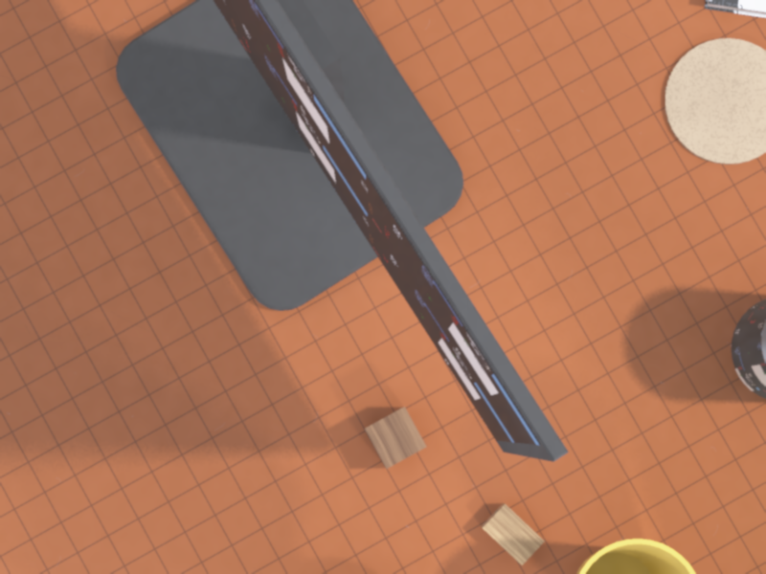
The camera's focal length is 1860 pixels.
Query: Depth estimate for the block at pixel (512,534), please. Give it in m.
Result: 1.26 metres
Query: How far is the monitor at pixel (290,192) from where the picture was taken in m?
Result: 1.29 metres
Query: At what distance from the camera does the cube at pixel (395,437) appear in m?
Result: 1.25 metres
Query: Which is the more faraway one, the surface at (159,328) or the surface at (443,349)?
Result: the surface at (159,328)
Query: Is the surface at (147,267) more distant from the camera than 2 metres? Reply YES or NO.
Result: NO
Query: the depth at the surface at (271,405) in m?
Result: 1.29 metres
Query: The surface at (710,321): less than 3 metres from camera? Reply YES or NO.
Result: YES
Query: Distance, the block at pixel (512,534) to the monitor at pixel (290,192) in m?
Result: 0.28 metres
